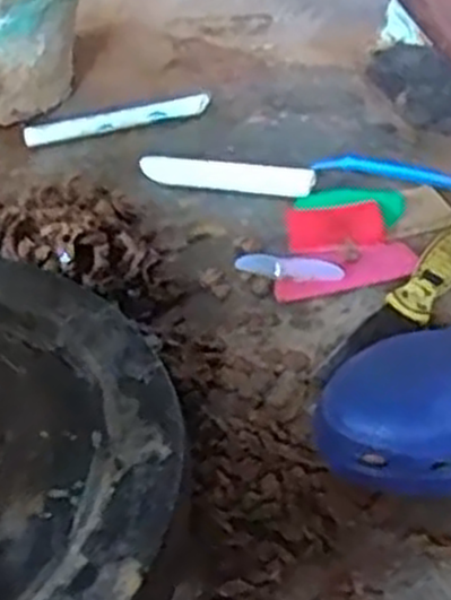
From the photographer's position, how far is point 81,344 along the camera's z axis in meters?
0.473

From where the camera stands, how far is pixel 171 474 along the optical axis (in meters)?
0.403

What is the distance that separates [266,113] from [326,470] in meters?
0.459

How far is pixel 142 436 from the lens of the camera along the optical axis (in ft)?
1.374

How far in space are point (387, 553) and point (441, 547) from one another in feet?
0.097

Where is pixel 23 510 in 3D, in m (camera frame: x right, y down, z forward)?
(-0.090, 0.093, 0.386)

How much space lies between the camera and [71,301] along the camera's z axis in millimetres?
497

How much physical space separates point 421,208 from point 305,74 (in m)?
0.269

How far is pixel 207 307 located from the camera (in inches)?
25.51

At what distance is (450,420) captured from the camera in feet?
1.600

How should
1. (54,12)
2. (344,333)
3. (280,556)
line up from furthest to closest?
(54,12) > (344,333) > (280,556)

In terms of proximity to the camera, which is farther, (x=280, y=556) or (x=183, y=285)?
(x=183, y=285)

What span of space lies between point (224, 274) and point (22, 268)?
19.3 cm

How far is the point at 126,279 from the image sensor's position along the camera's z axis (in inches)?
25.14

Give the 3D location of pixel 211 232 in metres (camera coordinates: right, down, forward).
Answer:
(-0.012, -0.051, 0.717)

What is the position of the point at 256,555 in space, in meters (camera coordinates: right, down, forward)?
(0.017, 0.137, 0.470)

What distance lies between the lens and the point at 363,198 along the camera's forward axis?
728mm

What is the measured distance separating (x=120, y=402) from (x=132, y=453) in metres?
0.035

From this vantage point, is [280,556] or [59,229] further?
[59,229]

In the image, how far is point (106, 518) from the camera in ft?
1.254

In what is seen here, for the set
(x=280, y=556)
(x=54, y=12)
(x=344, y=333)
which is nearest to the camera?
(x=280, y=556)

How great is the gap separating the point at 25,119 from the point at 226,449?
0.470m
